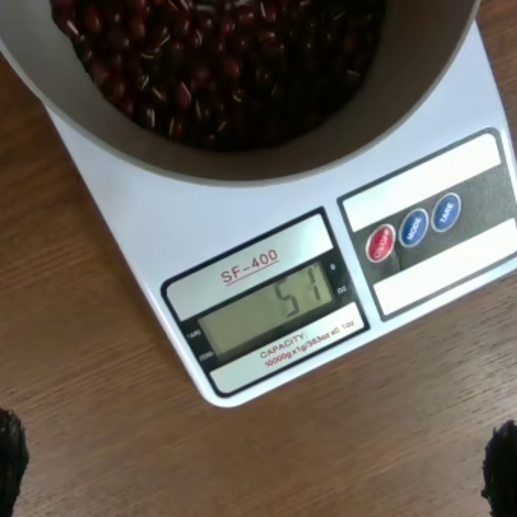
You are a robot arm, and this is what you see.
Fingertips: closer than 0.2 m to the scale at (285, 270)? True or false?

true

